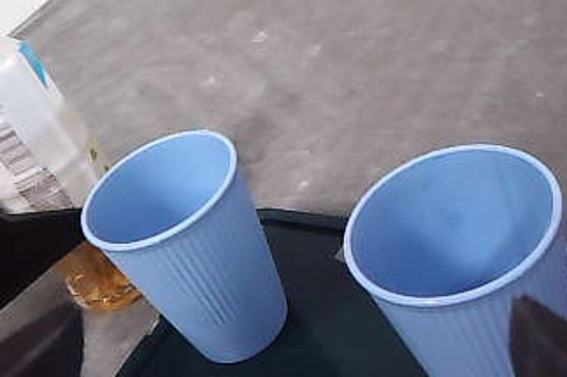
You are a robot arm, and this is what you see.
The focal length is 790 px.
[request] In a left-right mirrored copy of this photo, which side shows the blue cup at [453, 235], left or right?
[reply] left
[request] After turning this image 90 degrees to the right, is the blue cup in the bottom or top half?
[reply] bottom
